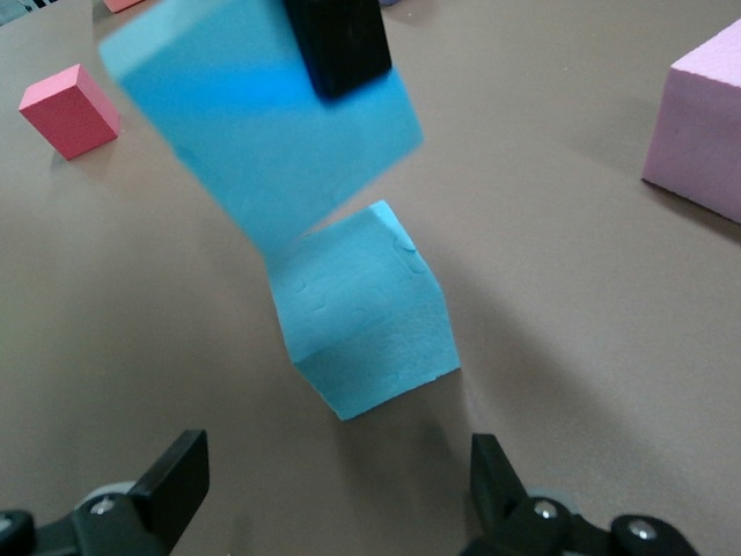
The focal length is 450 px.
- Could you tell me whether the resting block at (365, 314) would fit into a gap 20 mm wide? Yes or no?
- no
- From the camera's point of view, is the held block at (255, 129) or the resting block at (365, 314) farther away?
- the resting block
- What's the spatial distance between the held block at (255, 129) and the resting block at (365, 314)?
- about 2.9 in
